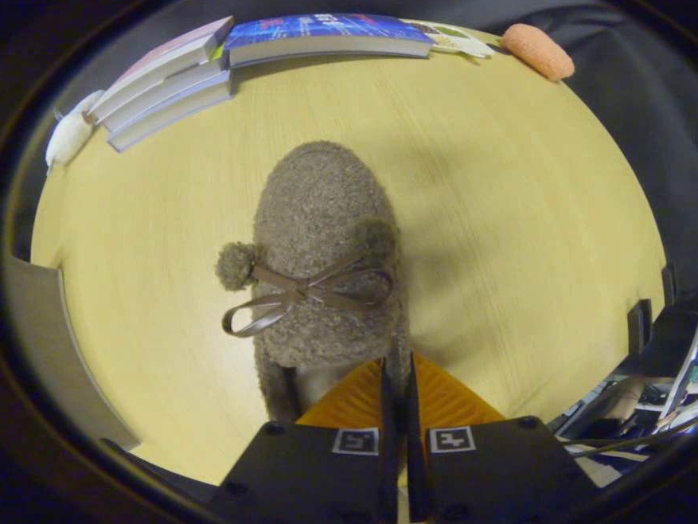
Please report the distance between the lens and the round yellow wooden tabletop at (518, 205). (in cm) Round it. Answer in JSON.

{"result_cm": 19}

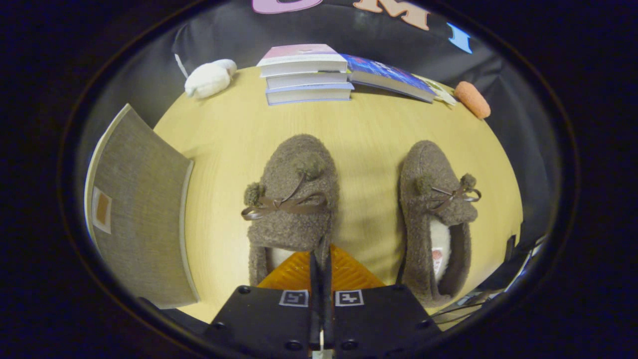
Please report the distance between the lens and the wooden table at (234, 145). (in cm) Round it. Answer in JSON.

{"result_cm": 22}

